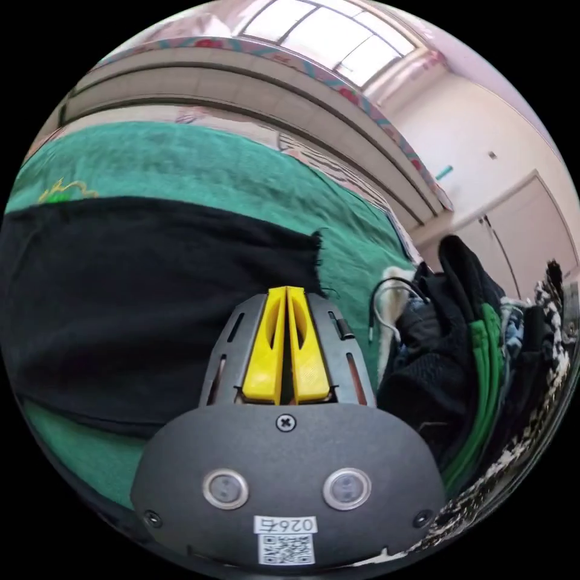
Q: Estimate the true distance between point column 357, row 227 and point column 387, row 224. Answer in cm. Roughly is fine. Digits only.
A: 47
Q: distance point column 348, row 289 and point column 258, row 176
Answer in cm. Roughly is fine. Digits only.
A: 57
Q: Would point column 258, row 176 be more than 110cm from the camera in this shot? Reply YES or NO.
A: NO.
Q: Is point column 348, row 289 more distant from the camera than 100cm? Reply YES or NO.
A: NO.
